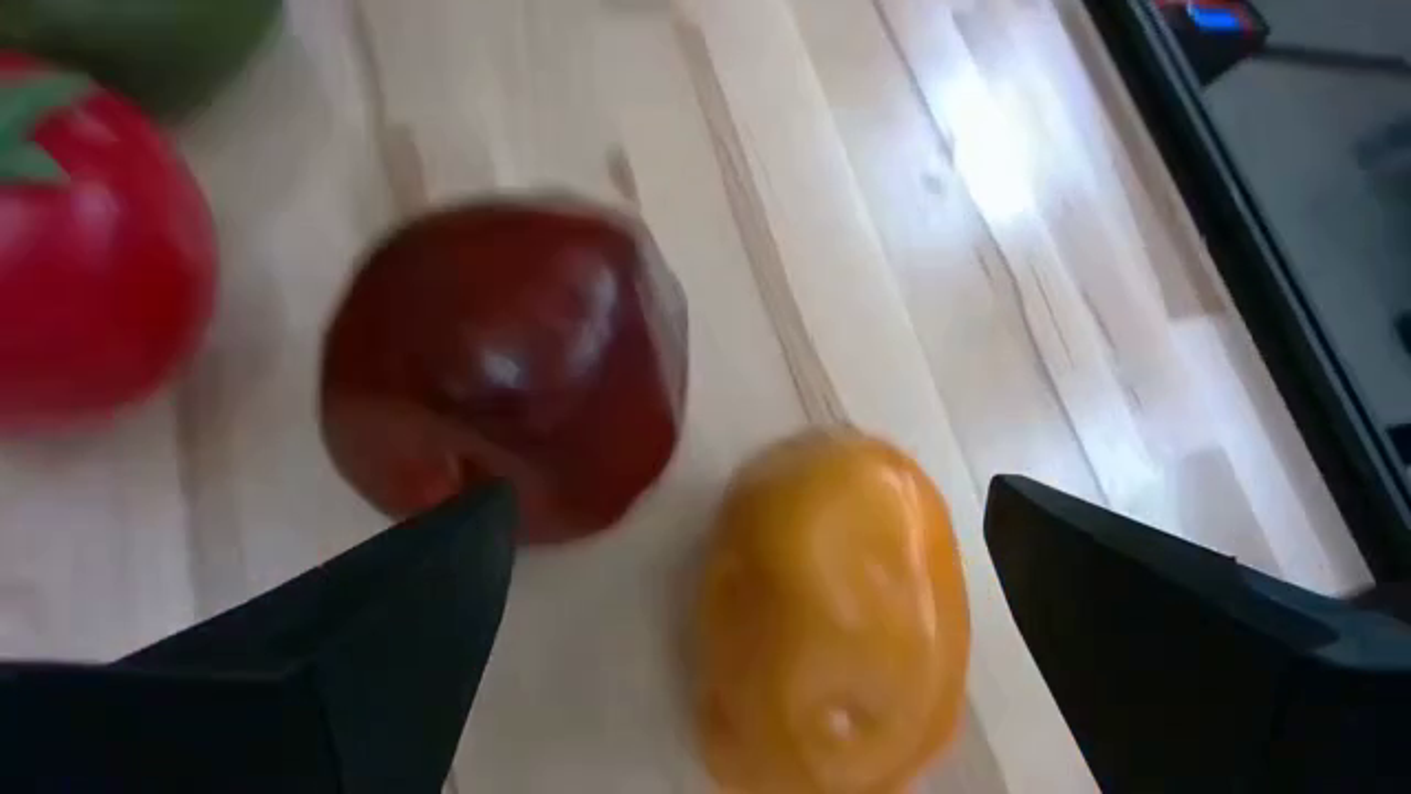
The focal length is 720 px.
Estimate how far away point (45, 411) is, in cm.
12.8
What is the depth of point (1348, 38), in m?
2.48
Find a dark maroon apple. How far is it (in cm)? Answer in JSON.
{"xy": [508, 342], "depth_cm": 12.5}
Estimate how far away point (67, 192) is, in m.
0.12
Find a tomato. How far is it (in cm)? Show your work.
Pixel: (104, 217)
Endpoints: (108, 93), (108, 411)
Size in pixels = 411 - 93 = 318 px
Real size ~ 5.9 cm
Distance = focal length * real size / size in pixels = 720 * 5.9 / 318 = 13.4 cm
